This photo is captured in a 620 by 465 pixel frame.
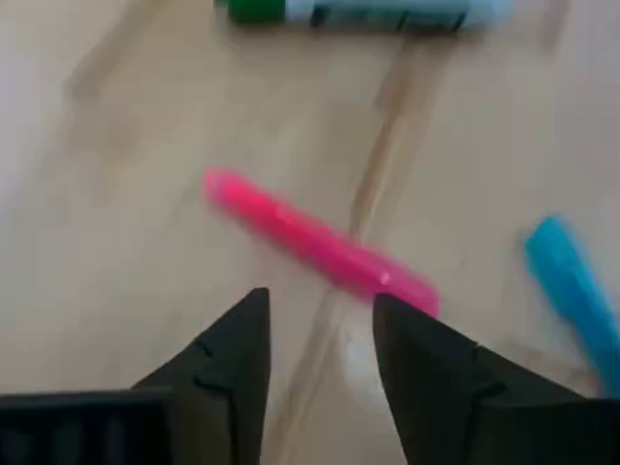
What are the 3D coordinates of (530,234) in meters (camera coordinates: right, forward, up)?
(0.083, 0.161, -0.001)

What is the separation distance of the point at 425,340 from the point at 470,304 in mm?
78

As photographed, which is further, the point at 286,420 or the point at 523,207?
the point at 523,207

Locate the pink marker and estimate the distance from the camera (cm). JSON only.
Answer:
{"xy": [317, 246], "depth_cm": 13.9}

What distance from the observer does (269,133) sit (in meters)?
0.159

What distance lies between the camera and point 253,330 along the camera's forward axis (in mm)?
81

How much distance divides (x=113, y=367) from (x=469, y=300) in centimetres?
12.0

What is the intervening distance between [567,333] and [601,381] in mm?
17

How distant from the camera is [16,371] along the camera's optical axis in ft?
0.391

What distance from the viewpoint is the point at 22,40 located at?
0.157m

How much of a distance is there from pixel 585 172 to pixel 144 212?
17.3 cm

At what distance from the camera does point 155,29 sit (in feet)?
0.551

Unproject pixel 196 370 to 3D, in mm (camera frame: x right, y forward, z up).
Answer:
(-18, 64, -21)

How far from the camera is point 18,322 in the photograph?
12.4 centimetres

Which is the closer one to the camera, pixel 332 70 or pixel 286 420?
pixel 286 420

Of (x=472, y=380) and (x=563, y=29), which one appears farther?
(x=563, y=29)

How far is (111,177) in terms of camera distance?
14.4 centimetres

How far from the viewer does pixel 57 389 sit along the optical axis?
11.9 centimetres
